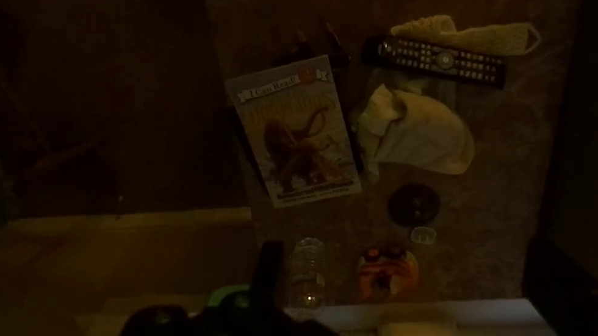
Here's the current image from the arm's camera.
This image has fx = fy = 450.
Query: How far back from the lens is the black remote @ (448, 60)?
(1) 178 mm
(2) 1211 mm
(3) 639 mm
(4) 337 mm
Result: (3) 639 mm
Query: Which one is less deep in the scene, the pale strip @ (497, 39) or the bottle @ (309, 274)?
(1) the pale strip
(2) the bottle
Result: (1) the pale strip
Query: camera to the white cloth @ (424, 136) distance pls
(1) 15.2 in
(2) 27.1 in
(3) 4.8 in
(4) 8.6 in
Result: (2) 27.1 in
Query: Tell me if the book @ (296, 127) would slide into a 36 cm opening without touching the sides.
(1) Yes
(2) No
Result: (1) Yes
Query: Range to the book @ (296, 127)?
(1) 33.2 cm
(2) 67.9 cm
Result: (2) 67.9 cm
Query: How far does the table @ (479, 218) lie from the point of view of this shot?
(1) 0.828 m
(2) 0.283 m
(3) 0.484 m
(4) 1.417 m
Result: (1) 0.828 m
